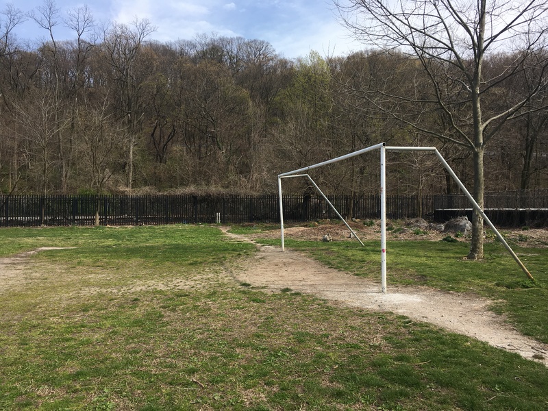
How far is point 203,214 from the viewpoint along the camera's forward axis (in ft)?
93.4

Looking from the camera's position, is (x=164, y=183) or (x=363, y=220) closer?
(x=363, y=220)

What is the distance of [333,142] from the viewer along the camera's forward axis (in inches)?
1148

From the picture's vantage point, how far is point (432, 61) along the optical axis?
12.3m

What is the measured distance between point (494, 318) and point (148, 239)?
15.1 meters

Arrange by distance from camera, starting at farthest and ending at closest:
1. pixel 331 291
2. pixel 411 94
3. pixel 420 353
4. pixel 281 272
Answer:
pixel 411 94 > pixel 281 272 > pixel 331 291 > pixel 420 353

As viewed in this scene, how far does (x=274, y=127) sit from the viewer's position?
37.6 metres

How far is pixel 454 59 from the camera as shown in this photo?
42.5 feet

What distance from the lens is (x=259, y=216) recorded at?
28078 mm

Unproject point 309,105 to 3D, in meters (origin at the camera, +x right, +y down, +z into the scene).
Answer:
(2.99, -8.46, 33.84)

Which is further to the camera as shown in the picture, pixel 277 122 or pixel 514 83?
pixel 277 122

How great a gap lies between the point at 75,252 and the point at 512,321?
41.6ft

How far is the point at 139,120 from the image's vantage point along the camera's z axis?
40969 millimetres

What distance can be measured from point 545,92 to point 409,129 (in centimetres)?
1141

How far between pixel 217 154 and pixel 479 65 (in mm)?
30665

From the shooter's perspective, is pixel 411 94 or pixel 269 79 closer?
pixel 411 94

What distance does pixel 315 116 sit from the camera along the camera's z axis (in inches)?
1297

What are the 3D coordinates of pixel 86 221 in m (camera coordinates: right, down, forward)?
(-12.24, 1.05, 26.05)

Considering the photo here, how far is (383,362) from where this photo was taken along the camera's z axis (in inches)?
158

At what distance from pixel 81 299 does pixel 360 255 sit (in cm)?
758

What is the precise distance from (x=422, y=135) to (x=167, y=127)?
28057mm

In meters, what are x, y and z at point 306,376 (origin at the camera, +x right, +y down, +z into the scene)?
(0.30, 1.60, 3.73)

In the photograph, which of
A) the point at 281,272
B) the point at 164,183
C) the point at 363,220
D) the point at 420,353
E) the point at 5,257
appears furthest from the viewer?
the point at 164,183
